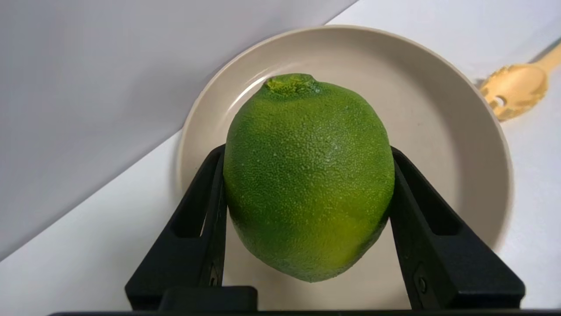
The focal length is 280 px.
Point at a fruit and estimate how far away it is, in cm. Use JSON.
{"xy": [308, 159], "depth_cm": 8.5}
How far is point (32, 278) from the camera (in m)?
0.216
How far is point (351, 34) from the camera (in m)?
0.259
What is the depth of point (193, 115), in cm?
22.7
